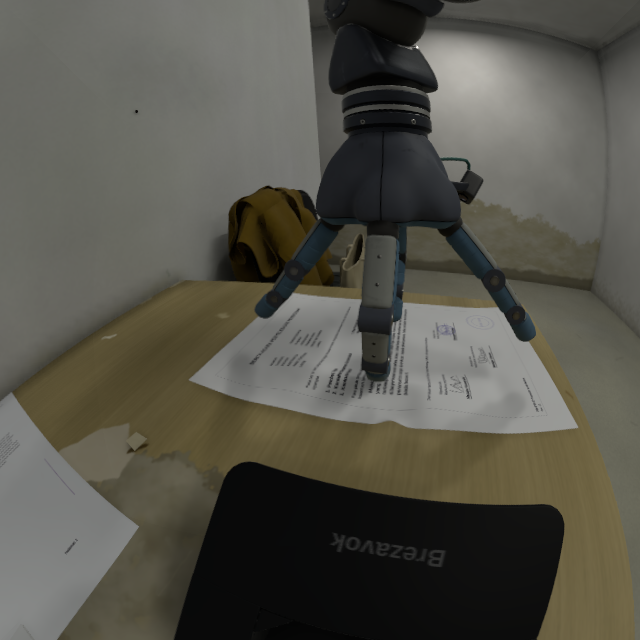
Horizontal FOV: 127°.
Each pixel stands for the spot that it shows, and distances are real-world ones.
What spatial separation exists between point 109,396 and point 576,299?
3.230 m

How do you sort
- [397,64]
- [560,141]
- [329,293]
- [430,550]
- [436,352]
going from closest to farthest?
1. [430,550]
2. [397,64]
3. [436,352]
4. [329,293]
5. [560,141]

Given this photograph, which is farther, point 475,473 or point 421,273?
point 421,273

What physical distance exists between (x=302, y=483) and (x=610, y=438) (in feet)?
5.118

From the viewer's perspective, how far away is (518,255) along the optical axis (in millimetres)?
2362

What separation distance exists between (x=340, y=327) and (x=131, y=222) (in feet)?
1.213

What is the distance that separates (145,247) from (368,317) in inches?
16.95

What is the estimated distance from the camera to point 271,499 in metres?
0.070

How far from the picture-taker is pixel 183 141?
0.439 m

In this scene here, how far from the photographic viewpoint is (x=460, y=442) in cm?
16.0

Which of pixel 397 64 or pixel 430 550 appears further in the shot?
pixel 397 64

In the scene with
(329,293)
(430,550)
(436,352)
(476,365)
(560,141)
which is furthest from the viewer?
(560,141)

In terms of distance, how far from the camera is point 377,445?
0.167 m

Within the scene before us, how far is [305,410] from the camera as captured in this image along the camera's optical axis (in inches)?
7.58

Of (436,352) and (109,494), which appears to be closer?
(109,494)

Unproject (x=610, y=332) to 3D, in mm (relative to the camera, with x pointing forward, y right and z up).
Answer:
(1458, 2301, -99)

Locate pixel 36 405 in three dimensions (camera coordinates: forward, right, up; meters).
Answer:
(0.190, -0.299, -0.090)

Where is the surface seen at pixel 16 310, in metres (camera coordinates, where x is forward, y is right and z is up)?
(0.213, -0.371, 0.012)

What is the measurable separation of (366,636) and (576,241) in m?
3.386

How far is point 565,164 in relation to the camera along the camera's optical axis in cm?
176.1

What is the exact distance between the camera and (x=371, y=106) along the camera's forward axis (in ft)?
0.440

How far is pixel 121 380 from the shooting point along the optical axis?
0.771 ft

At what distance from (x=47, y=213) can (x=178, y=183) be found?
265 mm
